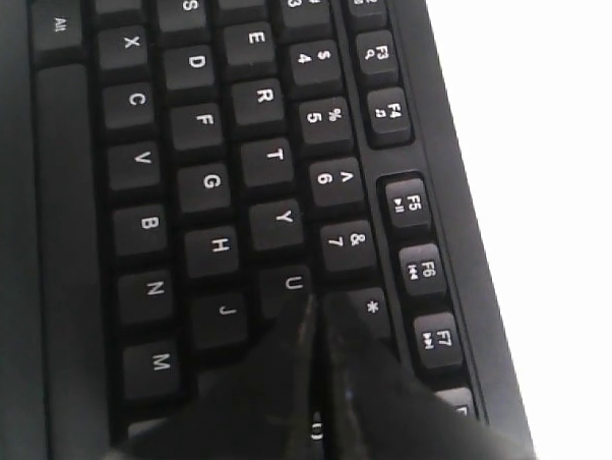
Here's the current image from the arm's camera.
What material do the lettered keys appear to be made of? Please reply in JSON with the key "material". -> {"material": "plastic"}
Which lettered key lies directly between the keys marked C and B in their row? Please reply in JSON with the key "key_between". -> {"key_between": "V"}
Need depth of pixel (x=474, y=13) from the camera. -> 17.2 centimetres
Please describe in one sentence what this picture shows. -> The picture shows a close view of part of a black keyboard, turned sideways on a white background, with a blurred dark gripper at the bottom edge.
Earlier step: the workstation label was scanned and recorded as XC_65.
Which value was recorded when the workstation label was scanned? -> XC_65
